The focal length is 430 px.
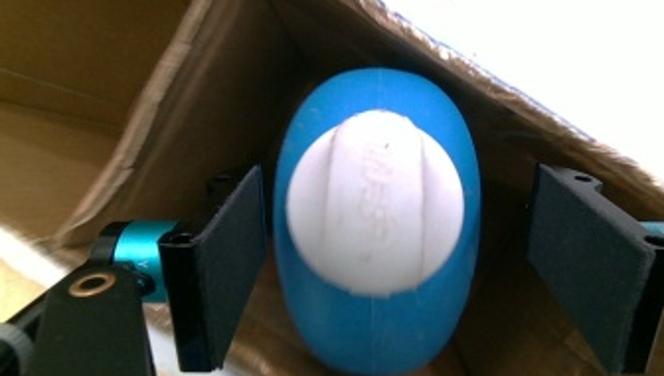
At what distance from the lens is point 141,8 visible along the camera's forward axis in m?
0.24

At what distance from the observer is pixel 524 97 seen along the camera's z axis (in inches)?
4.02

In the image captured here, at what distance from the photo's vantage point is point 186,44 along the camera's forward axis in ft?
0.39

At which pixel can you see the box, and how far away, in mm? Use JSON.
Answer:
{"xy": [89, 74], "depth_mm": 239}

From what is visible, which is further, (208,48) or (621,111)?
(621,111)

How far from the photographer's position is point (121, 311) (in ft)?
0.21

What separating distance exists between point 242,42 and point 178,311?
0.10 m

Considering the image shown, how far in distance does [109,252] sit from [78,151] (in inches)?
5.80

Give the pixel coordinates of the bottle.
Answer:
(376, 218)

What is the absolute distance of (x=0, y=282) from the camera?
0.31 metres

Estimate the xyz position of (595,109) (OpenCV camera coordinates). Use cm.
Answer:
(16.4, -4.8, 25.4)

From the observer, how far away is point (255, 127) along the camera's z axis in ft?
0.71

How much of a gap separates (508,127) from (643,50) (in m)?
0.22

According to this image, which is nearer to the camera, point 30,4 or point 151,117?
point 151,117

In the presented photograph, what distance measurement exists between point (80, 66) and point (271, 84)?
10.5cm

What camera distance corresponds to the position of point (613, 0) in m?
0.25

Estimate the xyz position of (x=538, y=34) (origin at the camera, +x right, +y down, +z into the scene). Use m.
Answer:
(0.129, -0.095, 0.257)

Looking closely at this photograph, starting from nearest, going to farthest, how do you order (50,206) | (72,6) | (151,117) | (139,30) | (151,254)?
(151,254) < (151,117) < (50,206) < (72,6) < (139,30)

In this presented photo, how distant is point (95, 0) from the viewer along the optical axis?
213 millimetres
